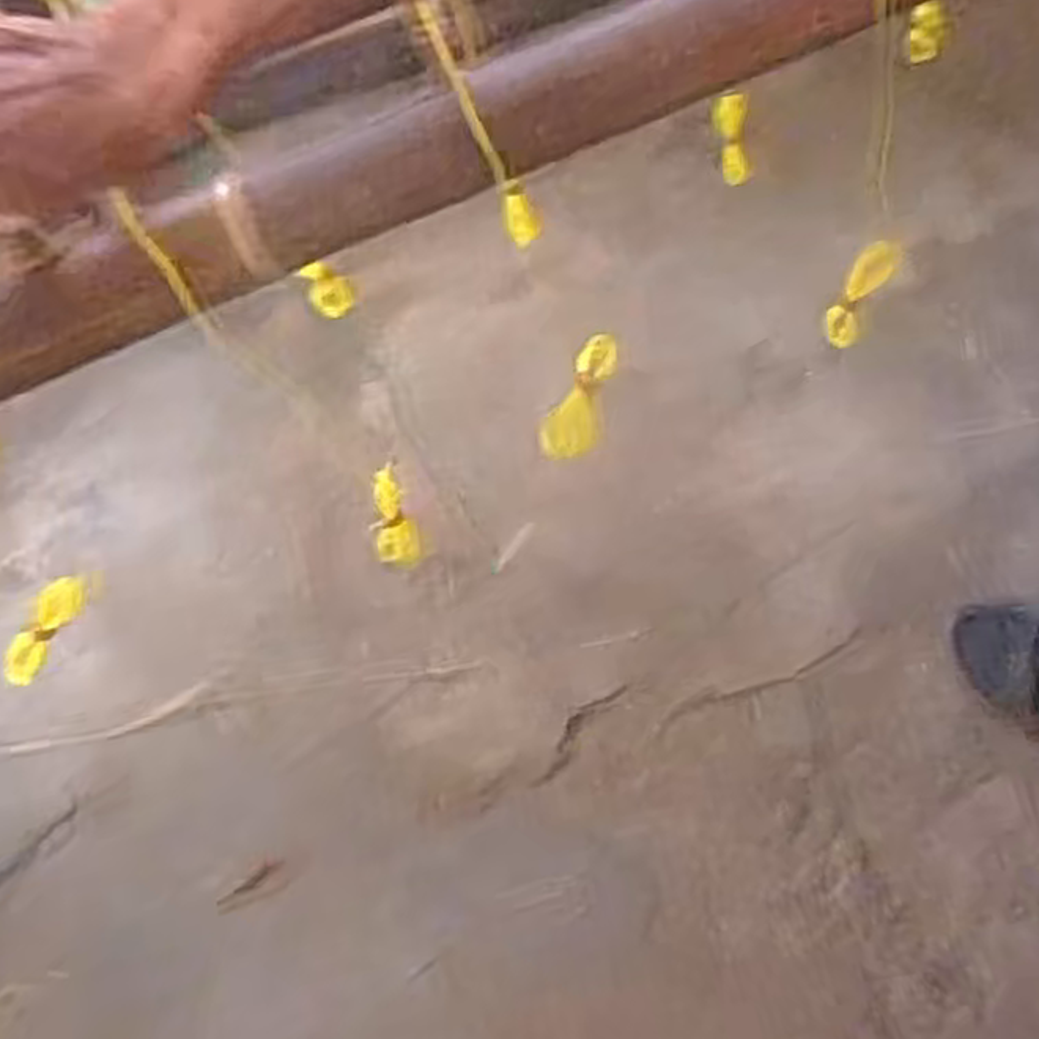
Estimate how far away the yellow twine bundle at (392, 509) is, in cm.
73.2
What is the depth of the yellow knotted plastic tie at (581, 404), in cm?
69.3
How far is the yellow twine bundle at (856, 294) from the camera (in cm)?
73.4
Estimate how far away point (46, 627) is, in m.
0.648
